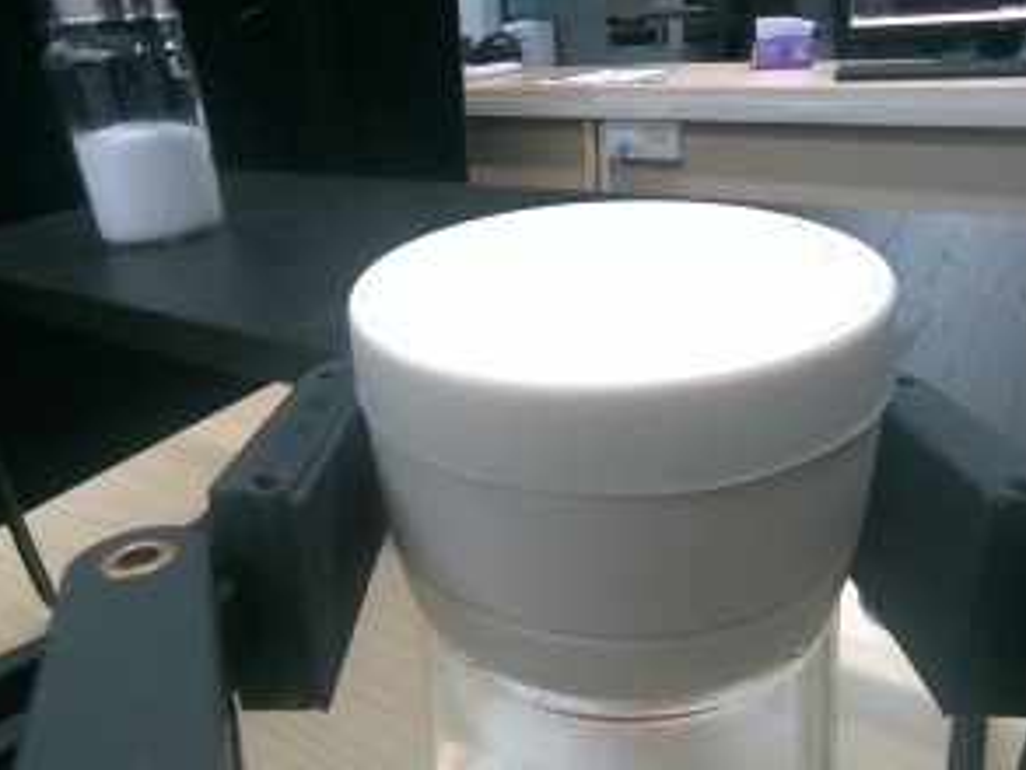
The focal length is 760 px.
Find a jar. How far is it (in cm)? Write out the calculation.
Position in the image: (117, 57)
Edge pixels: (65, 124), (197, 91)
Apparent size = √((197 - 65)² + (124 - 91)²) = 136 px
Actual size ≈ 5.1 cm
Depth = focal length × actual size / apparent size = 760 × 5.1 / 136 = 28.5 cm
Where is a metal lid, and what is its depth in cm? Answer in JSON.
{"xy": [106, 1], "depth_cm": 28.4}
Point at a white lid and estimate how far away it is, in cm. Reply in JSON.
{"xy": [625, 400], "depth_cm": 6.1}
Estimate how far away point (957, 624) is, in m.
0.074
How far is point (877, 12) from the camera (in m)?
1.614
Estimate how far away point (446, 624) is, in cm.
8.0
